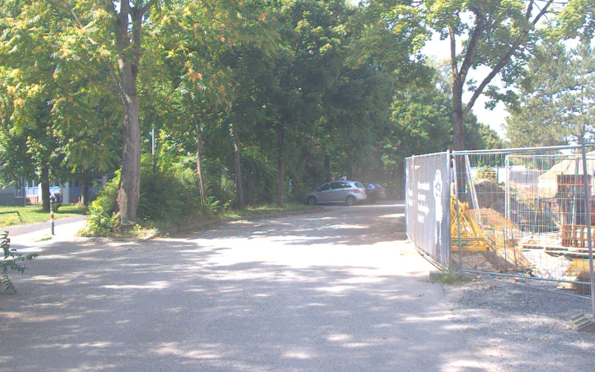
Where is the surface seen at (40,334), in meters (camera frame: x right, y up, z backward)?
(-2.57, -1.42, -6.70)

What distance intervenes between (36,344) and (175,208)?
14.6m

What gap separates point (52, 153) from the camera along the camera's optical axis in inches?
1218

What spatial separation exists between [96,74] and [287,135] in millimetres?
13273

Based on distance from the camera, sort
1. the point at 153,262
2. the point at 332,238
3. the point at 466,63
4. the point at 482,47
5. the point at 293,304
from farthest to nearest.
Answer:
the point at 482,47 → the point at 466,63 → the point at 332,238 → the point at 153,262 → the point at 293,304

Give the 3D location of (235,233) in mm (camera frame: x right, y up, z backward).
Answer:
(-1770, -1300, -19165)

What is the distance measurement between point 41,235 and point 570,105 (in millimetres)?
66339

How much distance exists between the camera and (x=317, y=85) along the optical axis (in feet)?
94.3

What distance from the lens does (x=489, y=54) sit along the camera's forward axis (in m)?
20.4

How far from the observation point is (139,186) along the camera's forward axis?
1778 centimetres

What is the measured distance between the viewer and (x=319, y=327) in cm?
720

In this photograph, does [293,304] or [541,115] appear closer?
[293,304]

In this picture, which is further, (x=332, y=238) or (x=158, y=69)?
(x=158, y=69)

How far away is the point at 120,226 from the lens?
17415 mm

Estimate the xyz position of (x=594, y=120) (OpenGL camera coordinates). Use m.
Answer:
(31.53, 6.61, -70.46)

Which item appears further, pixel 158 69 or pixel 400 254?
pixel 158 69

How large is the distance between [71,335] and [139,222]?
11.2 meters

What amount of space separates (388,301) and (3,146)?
2618 cm

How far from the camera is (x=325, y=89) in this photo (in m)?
31.0

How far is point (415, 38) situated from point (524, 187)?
48.2ft

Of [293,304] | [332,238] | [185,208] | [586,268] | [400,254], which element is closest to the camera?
[293,304]

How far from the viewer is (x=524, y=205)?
83.2 ft

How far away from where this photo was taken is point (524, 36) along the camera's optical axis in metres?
17.4
